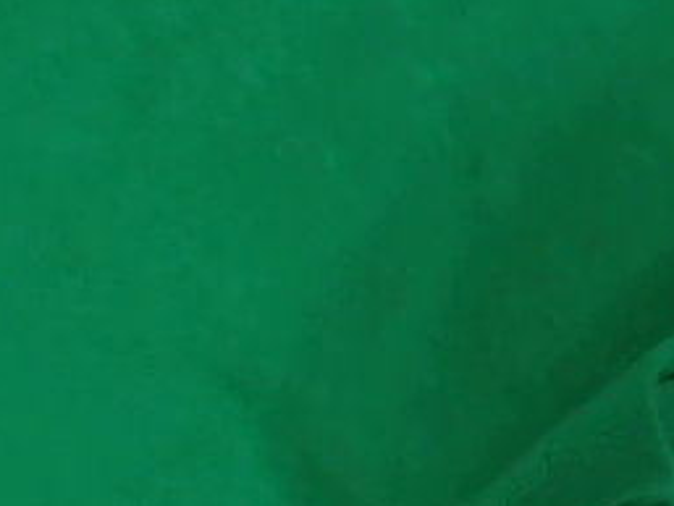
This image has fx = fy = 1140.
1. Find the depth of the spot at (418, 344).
roughly 21.2 centimetres
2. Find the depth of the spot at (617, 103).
roughly 19.3 centimetres
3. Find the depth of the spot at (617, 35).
roughly 19.0 centimetres
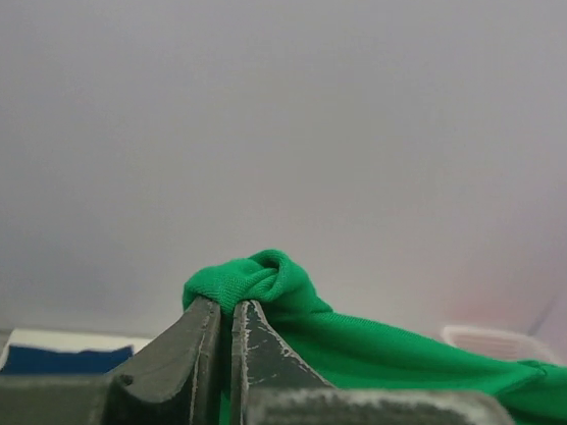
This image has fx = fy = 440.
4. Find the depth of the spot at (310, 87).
roughly 68.9 centimetres
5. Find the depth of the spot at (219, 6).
roughly 60.9 centimetres
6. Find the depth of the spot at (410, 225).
roughly 85.6 centimetres
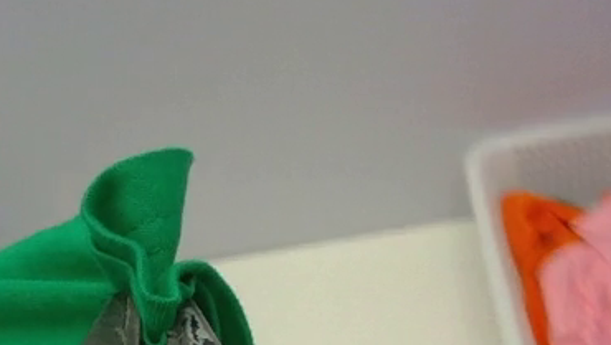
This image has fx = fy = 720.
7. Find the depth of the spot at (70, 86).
roughly 73.4 centimetres
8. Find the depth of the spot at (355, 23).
roughly 70.3 centimetres
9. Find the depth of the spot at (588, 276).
roughly 65.7 centimetres
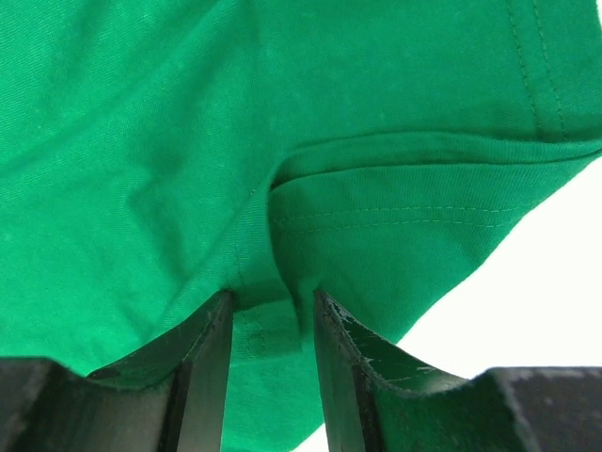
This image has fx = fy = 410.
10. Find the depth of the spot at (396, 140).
roughly 13.0 centimetres
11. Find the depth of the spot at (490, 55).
roughly 11.8 centimetres
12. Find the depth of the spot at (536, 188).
roughly 12.8 centimetres
